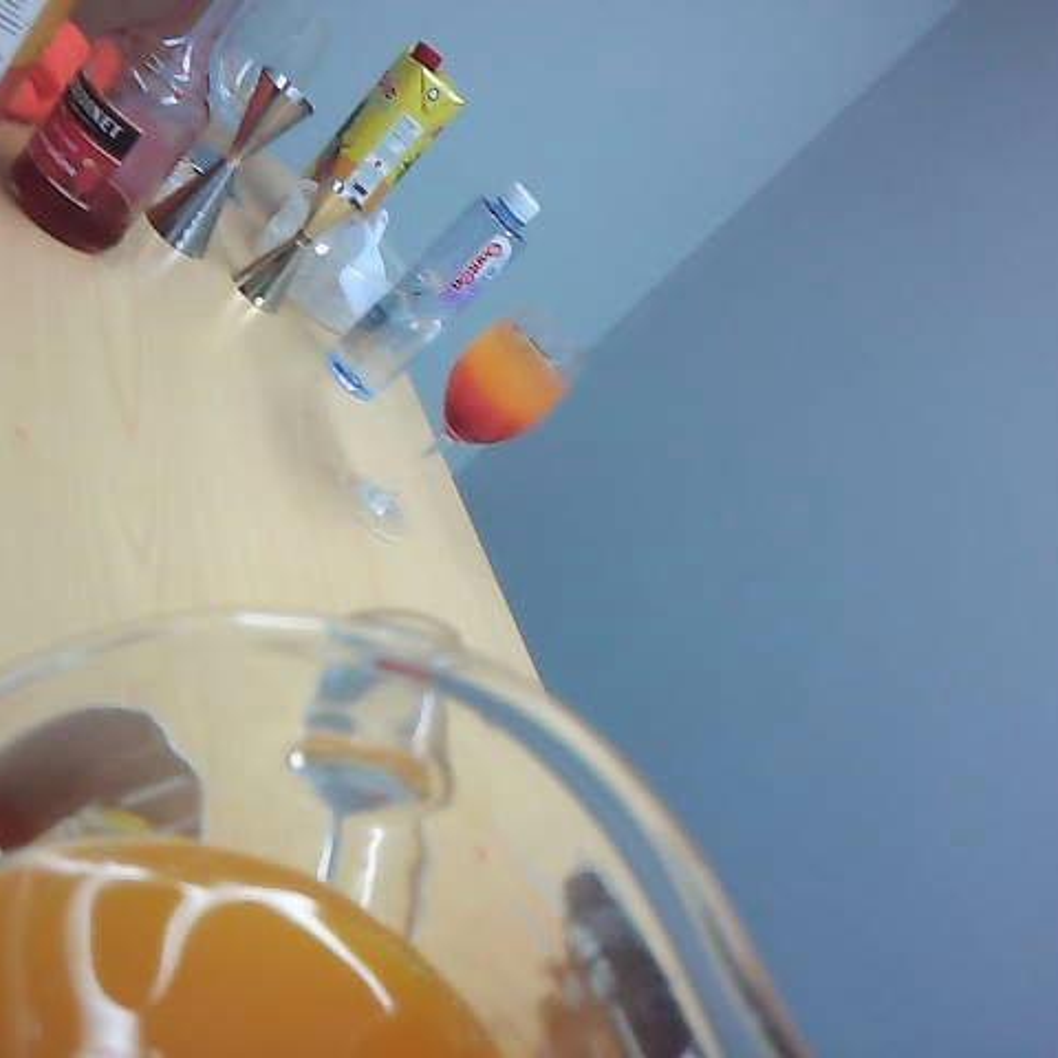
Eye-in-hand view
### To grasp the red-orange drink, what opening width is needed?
The red-orange drink: about 9.1 centimetres.

